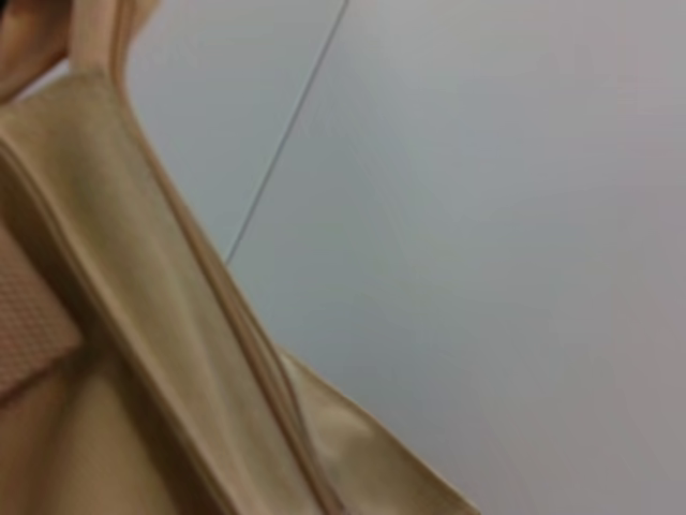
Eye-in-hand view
Operator: When you look at this picture and think about how far things are from the camera, which would you say is nearer, the surface at (436, 396) or the surface at (358, 176)?
Robot: the surface at (436, 396)
Operator: How far off is the surface at (318, 323) from the surface at (367, 325)?
Robot: ~3.8 cm
Operator: I'd like to know which is nearer the camera: the surface at (646, 382) or the surface at (318, 323).
Robot: the surface at (646, 382)
Operator: Tell me how far it is between the surface at (646, 382) and the surface at (581, 315).
Robot: ~5.2 cm
